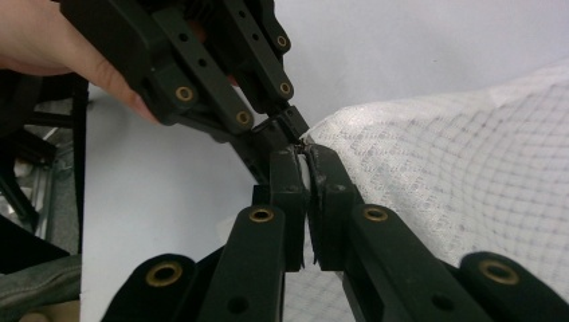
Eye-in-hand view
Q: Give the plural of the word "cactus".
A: Cacti or cactuses
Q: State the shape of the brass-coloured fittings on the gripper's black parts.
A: They are round rings with a hole in the middle.
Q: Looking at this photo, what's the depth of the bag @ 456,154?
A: 0.149 m
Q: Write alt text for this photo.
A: Two black mechanical grippers meet at the edge of a piece of white mesh material on a pale surface, with a hand at the upper left.
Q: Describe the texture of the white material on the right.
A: It has a net-like mesh of small openings, with a more closely woven band along its edge.
